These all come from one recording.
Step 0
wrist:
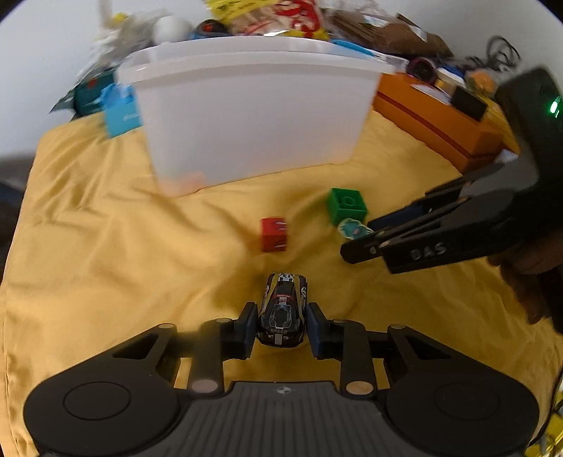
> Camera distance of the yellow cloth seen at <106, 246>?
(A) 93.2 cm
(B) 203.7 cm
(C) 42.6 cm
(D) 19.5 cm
D
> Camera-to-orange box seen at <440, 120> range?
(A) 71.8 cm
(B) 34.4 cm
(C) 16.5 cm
B
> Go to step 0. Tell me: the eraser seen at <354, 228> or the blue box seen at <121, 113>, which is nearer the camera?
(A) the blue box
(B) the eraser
B
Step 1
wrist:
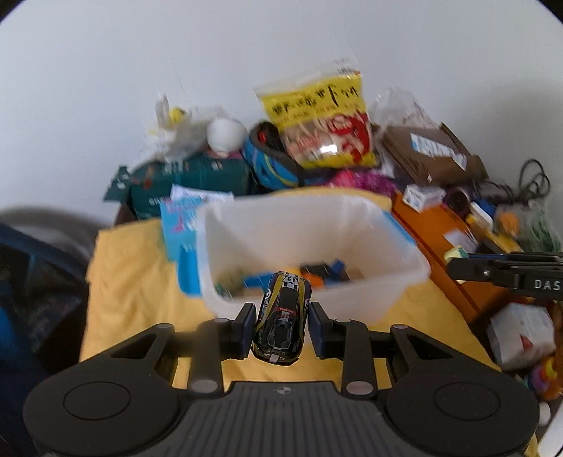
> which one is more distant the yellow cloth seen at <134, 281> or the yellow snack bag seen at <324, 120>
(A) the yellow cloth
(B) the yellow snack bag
B
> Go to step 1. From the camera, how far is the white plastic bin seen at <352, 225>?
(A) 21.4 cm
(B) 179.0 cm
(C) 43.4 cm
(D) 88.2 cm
C
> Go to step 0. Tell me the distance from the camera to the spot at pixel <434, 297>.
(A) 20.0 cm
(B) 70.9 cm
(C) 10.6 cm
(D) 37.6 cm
A
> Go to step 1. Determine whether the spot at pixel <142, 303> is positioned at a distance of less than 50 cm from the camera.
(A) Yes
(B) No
A
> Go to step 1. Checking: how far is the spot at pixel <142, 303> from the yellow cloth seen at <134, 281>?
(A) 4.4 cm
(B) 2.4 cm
A
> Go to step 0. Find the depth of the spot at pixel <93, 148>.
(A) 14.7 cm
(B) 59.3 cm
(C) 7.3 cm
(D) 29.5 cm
D
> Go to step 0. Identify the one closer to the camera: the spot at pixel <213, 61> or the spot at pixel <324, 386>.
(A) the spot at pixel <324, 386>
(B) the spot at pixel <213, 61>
A
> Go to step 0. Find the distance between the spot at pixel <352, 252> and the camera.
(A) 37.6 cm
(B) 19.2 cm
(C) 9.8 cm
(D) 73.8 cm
B
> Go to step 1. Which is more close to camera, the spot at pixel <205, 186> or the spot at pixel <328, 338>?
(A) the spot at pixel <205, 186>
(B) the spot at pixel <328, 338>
B
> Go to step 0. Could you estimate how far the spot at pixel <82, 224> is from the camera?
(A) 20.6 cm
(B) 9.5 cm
A
